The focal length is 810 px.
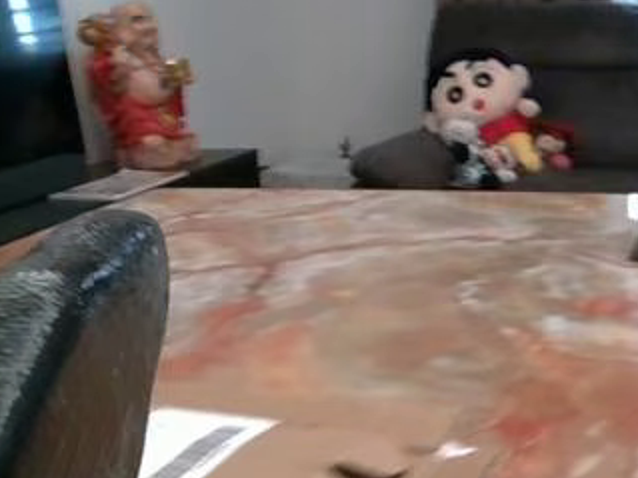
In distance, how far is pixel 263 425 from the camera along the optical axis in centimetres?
35.8

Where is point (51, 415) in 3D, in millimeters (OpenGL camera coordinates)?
(-20, -13, -62)

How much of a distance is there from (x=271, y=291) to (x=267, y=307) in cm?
3.8

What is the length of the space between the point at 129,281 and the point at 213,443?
0.28 metres

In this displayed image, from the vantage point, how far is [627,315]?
51.4 cm

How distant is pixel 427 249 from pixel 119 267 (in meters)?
0.65

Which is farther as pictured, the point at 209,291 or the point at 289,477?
the point at 209,291

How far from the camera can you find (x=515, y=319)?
531 mm

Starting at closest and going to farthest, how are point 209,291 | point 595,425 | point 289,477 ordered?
point 289,477 < point 595,425 < point 209,291

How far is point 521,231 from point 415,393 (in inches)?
13.51

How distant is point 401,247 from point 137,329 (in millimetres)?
653

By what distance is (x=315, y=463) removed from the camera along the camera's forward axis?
31.2 centimetres

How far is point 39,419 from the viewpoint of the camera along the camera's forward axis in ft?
0.20

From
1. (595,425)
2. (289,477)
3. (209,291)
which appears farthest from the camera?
(209,291)

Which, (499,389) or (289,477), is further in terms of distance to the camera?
(499,389)

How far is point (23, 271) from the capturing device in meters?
0.07

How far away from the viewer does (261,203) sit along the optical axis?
0.96 meters

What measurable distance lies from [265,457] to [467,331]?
227 millimetres

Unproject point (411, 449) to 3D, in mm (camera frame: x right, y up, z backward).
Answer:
(36, -83, -314)

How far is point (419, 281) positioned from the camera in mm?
627

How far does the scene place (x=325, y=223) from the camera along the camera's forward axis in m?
0.84

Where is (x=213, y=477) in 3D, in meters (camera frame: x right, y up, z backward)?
(-0.042, -0.093, -0.313)
